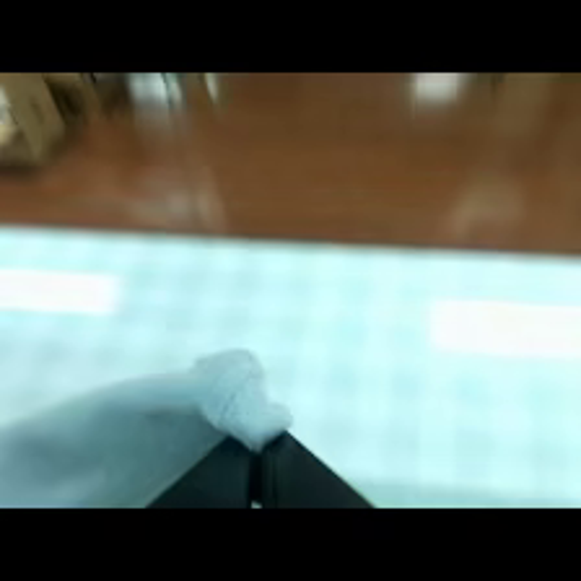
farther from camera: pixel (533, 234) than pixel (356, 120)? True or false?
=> false
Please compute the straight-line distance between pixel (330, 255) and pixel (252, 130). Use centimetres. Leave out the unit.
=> 33.0
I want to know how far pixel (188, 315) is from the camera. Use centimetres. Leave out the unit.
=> 77.8
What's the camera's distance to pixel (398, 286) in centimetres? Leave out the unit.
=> 77.8
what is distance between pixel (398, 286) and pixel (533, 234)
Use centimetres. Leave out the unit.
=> 22.7
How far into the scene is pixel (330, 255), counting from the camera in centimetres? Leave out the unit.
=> 81.4
